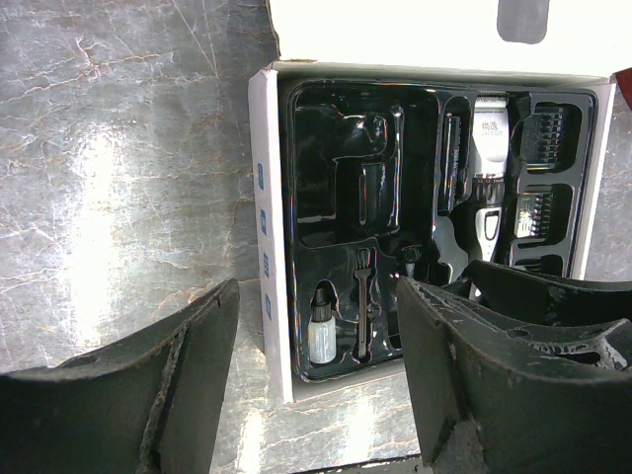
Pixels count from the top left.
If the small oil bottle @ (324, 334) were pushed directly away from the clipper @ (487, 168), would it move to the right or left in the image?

left

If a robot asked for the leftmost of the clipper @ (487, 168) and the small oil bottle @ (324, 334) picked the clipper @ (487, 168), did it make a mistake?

yes

